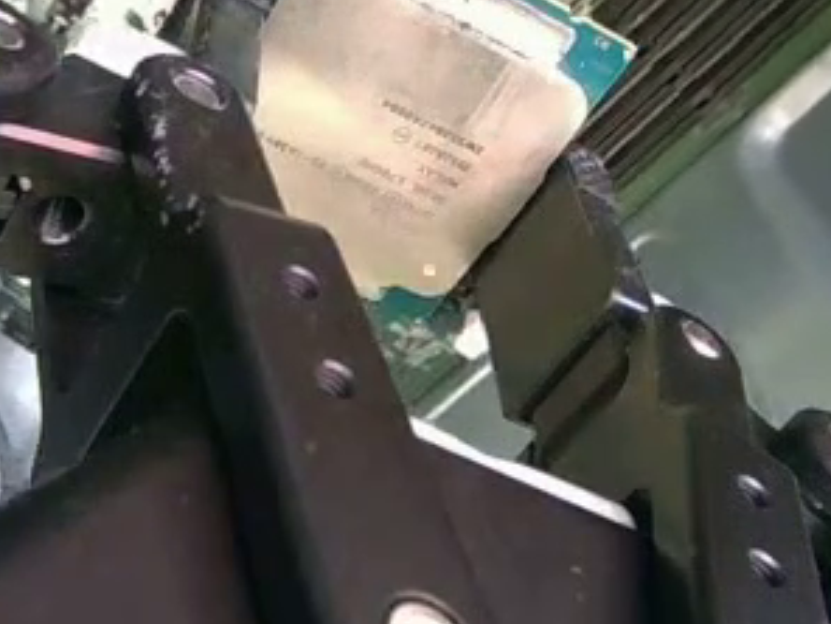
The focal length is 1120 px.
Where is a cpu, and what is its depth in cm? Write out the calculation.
Pixel: (422, 122)
Endpoints: (265, 32), (535, 188)
Apparent size = sqrt((535 - 265)**2 + (188 - 32)**2) = 312 px
Actual size ~ 4.2 cm
Depth = focal length * actual size / apparent size = 1120 * 4.2 / 312 = 15.1 cm
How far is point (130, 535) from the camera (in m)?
0.069
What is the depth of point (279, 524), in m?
0.068
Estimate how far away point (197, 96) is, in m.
0.114
